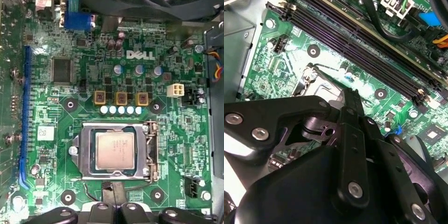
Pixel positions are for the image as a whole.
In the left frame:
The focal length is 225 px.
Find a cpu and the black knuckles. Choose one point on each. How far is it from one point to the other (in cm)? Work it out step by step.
Cpu: pixel (114, 151), depth ≈ 18.4 cm
Black knuckles: pixel (139, 219), depth ≈ 9.2 cm
Difference across the image ≈ 0.6 cm
Depth difference = 18.4 - 9.2 = 9.2 cm
Total distance = √(difference across the image² + depth difference²) = √(0.6² + 9.2²) = 9.2 cm
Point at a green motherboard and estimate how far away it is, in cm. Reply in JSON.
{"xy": [85, 117], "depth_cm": 19.0}
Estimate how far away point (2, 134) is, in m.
0.125
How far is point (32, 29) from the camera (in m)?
0.193
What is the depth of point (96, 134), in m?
0.185
